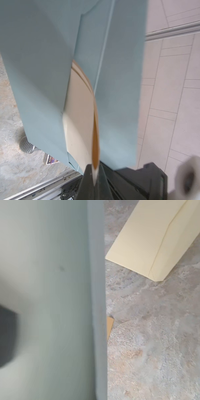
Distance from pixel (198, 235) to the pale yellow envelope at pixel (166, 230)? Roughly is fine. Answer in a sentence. As the crow flies, the pale yellow envelope at pixel (166, 230) to pixel (198, 235) is 2 inches.
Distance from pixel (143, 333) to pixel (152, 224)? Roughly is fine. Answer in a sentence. As the crow flies, pixel (152, 224) to pixel (143, 333) is 8 inches.
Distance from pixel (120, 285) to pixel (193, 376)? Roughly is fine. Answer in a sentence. As the crow flies, pixel (193, 376) to pixel (120, 285) is 7 inches.
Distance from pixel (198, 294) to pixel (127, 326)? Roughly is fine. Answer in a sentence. As the crow flies, pixel (127, 326) to pixel (198, 294) is 5 inches.
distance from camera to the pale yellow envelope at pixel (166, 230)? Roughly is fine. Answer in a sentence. In camera coordinates, the pale yellow envelope at pixel (166, 230) has a depth of 17 inches.
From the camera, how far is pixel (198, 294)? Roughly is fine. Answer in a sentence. The z-distance from the camera to pixel (198, 294) is 15 inches.
